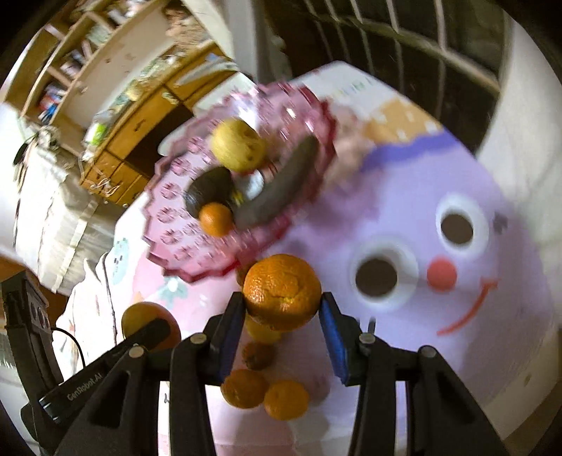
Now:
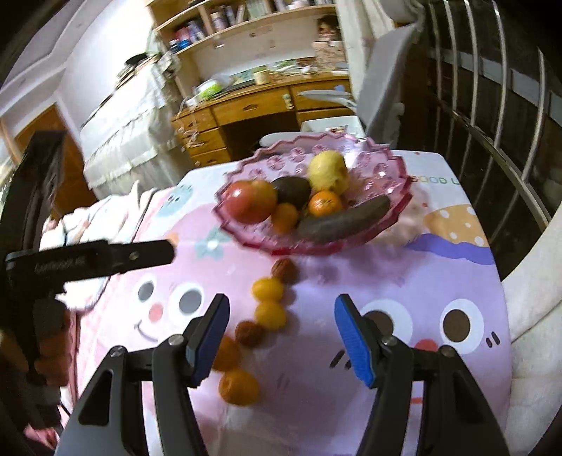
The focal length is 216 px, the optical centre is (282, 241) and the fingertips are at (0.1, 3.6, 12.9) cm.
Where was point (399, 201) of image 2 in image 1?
[326, 132]
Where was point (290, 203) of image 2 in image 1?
[214, 201]
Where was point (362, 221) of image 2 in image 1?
[300, 174]
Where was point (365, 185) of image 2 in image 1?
[281, 133]
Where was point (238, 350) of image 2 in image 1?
[259, 375]
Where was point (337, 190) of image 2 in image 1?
[256, 157]
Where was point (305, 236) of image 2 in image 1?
[248, 226]
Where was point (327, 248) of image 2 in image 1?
[277, 228]
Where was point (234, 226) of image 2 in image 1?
[174, 264]
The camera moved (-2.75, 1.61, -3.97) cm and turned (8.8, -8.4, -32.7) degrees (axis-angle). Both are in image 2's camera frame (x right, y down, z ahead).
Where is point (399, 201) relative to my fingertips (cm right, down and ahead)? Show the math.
In image 1: (326, 132)
Lens distortion: too large to triangulate
Depth by eye ≈ 21.2 cm
Right of the camera ≈ 13.2 cm
Down from the camera ≈ -4.5 cm
From the fingertips = (right, down, depth) − fingertips = (13.2, -4.5, 21.2) − (0.1, 3.6, 12.9) = (13.1, -8.1, 8.3) cm
Would the fingertips close on that exact spot? no
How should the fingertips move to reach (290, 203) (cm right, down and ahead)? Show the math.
In image 1: (214, 201)
Lens distortion: small
Corrected for the turn = (214, 201) rotated by (-8.8, 8.4, 32.7) degrees = (269, 213)
Disparity in x = 269 − 290 = -21 px
Pixels from centre = 269 − 282 = -13 px
Depth = (focal length × move right − pixels from centre × move ahead) ÷ disparity = (216 × (-2.75) − (-13) × (-3.97)) ÷ (-21) = (-594 − 51.61) ÷ (-21) = -645.61 ÷ (-21) = 30.7 cm
Right of the camera ≈ 1.2 cm
Down from the camera ≈ -5.6 cm
From the fingertips = (right, down, depth) − fingertips = (1.2, -5.6, 30.7) − (0.1, 3.6, 12.9) = (1.1, -9.2, 17.8) cm
Would the fingertips close on that exact spot? no
